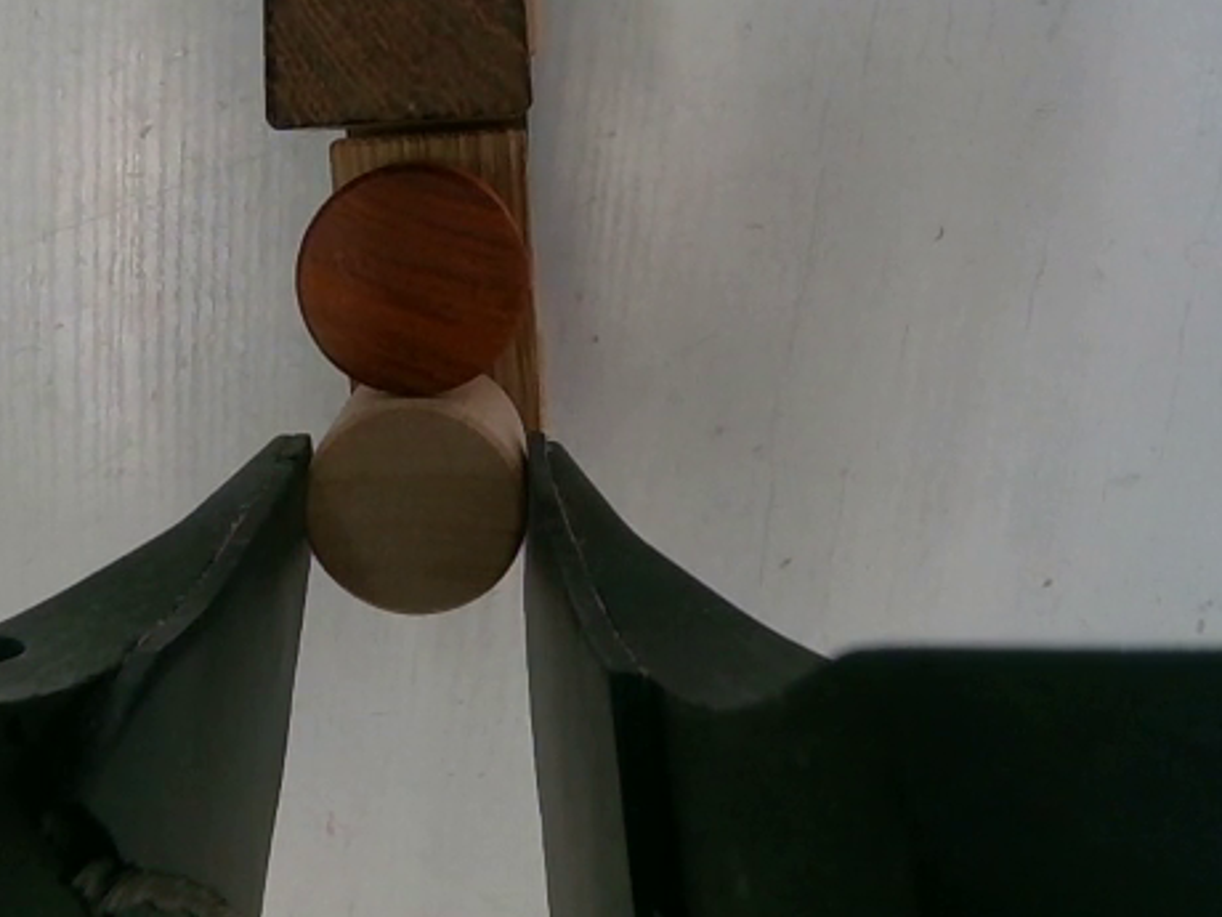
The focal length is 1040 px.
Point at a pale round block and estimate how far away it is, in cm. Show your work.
Location: (418, 479)
Edge pixels: (417, 400), (417, 612)
Size in pixels = 612 − 400 = 212 px
Physical size ≈ 2.9 cm
Depth = focal length × physical size / size in pixels = 1040 × 2.9 / 212 = 14.2 cm
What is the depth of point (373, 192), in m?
0.128
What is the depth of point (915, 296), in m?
0.204
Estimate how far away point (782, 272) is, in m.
0.204
